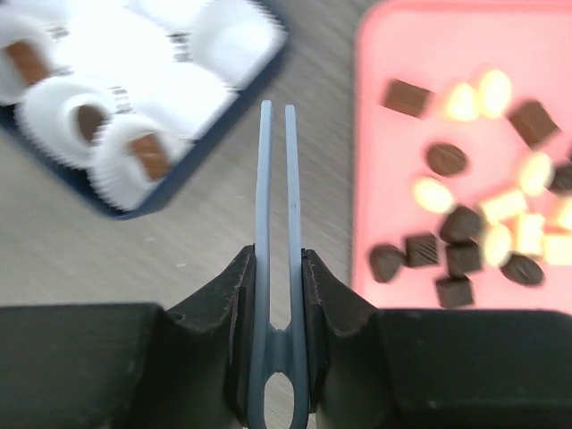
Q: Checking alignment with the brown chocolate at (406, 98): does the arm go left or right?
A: right
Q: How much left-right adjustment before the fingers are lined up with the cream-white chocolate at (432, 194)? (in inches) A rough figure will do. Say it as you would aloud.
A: five inches to the right
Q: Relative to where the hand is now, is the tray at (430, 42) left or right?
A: right
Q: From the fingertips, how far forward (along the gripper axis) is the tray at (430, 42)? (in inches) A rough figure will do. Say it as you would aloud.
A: eight inches
